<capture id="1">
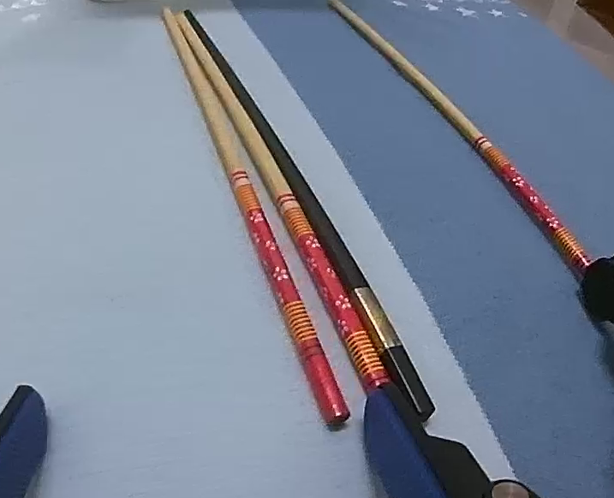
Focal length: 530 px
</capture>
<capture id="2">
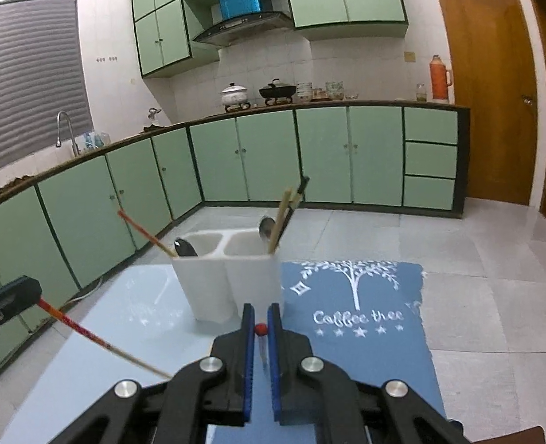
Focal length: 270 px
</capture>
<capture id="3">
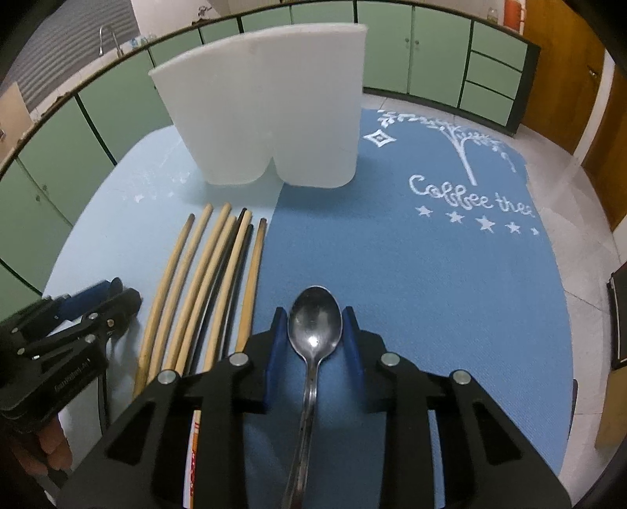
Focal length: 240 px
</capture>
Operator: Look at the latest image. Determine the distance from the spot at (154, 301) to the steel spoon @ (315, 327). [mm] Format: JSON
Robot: {"estimate_mm": 116}
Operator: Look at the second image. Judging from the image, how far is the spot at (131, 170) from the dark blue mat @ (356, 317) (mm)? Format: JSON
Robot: {"estimate_mm": 1725}
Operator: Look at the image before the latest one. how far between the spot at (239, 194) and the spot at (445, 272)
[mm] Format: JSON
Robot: {"estimate_mm": 1657}
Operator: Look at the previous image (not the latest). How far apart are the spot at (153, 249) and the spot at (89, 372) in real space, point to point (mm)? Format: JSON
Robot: {"estimate_mm": 1599}
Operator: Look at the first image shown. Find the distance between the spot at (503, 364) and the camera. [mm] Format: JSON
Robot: {"estimate_mm": 146}
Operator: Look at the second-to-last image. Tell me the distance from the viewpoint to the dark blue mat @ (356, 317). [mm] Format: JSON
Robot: {"estimate_mm": 363}
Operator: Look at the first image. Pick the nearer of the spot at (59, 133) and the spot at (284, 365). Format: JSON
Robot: {"estimate": "spot at (284, 365)"}
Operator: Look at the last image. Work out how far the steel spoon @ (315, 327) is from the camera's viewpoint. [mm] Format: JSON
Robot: {"estimate_mm": 121}
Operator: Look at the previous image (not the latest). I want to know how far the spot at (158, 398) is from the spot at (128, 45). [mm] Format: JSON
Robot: {"estimate_mm": 2929}
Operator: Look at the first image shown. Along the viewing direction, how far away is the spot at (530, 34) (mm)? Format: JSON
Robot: {"estimate_mm": 336}
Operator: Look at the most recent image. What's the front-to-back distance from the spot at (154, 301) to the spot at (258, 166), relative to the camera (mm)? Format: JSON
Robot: {"estimate_mm": 51}
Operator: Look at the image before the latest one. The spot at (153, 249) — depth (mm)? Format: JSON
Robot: {"estimate_mm": 1788}
